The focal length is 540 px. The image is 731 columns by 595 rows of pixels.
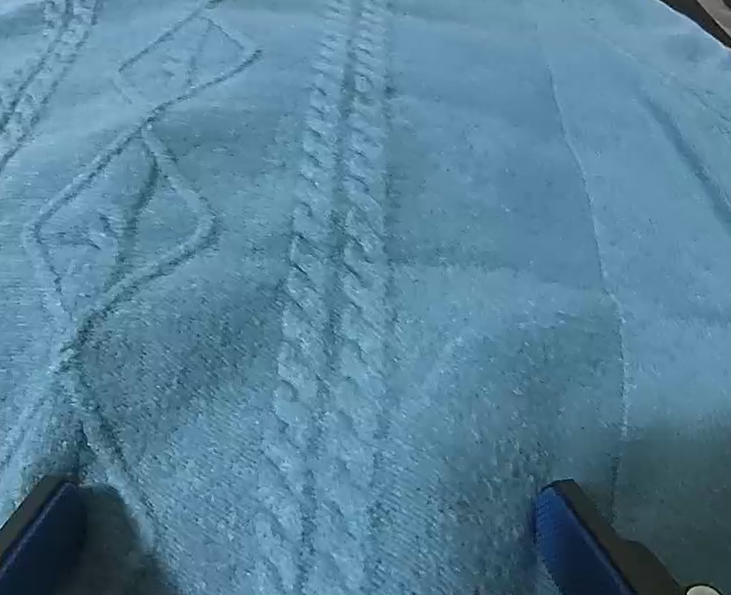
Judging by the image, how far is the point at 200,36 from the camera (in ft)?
0.625

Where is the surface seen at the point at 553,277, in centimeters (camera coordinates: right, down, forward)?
(5.1, -0.6, 14.3)

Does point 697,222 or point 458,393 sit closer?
point 458,393

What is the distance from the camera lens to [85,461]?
0.337ft

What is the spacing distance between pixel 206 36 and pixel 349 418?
16.0cm

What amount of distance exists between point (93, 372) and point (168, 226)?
44mm

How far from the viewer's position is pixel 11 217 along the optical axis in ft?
0.440

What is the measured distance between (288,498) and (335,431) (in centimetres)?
1.7

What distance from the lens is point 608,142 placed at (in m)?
0.181

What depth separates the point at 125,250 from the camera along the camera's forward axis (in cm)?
13.0

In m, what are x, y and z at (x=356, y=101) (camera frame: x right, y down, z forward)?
(-0.002, -0.065, 0.174)

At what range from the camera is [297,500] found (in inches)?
4.07

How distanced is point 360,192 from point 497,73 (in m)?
0.089

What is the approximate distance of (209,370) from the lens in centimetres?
11.7

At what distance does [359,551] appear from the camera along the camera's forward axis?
99mm

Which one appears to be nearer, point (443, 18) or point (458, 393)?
point (458, 393)
